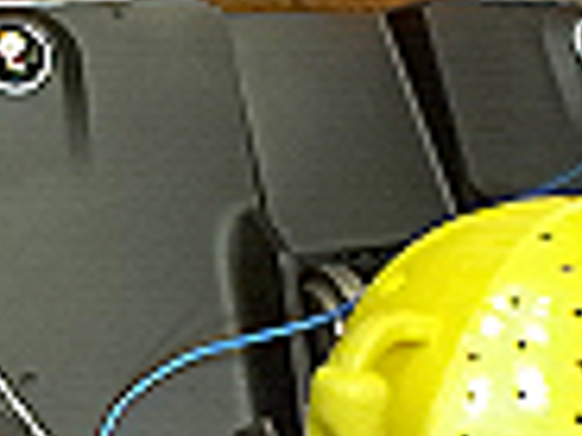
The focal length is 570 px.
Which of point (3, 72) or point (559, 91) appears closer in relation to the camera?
point (3, 72)

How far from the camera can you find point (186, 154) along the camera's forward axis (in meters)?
0.434

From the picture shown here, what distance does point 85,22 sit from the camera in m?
0.433

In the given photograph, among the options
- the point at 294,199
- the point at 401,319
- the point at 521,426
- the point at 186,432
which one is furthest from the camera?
the point at 294,199

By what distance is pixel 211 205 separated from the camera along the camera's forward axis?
42.8 centimetres

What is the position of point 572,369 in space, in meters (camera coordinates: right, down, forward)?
(0.075, 0.041, 0.168)

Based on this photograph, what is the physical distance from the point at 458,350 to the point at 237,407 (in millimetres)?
294

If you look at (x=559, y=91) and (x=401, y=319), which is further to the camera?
(x=559, y=91)

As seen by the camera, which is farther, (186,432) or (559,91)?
(559,91)

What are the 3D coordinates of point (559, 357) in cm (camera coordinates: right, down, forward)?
(7.2, 3.8, 16.7)

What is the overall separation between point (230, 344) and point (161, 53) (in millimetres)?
235

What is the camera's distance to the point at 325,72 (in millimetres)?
537

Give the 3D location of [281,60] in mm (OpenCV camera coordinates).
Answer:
(-10, -145, 526)

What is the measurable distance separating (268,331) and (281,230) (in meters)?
0.121

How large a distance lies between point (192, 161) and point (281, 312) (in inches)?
5.36

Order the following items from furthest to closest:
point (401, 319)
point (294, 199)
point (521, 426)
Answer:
point (294, 199), point (521, 426), point (401, 319)

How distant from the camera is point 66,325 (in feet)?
1.227

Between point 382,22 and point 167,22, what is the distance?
228mm

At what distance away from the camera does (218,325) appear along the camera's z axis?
0.404m

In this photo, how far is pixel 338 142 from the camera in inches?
20.46

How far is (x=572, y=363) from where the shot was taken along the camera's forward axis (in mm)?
168

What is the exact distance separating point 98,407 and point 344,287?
0.179 metres

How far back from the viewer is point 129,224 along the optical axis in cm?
40.6
